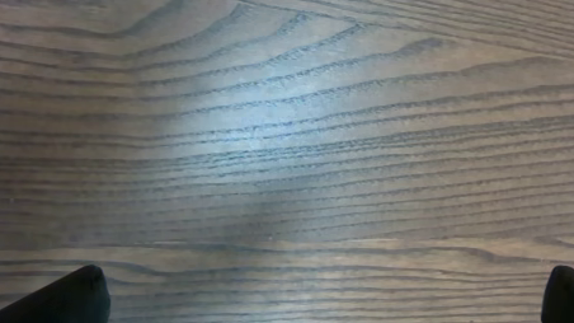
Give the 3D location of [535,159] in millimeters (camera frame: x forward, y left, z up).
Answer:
(257, -162, 1)

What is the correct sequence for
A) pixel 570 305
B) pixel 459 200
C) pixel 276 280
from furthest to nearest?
pixel 459 200 > pixel 276 280 > pixel 570 305

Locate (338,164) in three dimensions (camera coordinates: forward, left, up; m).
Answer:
(0.224, -0.028, -0.002)

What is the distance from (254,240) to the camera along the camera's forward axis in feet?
0.708

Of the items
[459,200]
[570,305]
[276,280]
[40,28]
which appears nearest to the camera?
[570,305]

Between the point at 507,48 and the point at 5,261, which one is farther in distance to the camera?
the point at 507,48

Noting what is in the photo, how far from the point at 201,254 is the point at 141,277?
0.029 meters

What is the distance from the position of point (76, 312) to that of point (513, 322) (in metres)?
0.266

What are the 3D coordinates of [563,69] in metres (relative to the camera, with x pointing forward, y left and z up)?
(0.258, -0.185, 0.062)

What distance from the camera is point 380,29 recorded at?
22.4 centimetres

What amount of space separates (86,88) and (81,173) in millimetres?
39

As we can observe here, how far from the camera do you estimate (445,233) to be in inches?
9.57

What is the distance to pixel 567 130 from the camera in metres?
0.262

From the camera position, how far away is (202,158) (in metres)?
0.206

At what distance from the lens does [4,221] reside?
188 mm

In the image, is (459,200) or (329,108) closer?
(329,108)

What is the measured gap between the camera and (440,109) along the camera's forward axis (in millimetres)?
237

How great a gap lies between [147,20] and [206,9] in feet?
0.091

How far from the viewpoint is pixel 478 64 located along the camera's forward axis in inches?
9.51

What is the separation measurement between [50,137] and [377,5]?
0.176m

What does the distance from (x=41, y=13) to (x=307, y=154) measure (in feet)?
0.452

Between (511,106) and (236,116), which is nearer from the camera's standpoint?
(236,116)

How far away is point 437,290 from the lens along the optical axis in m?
0.244
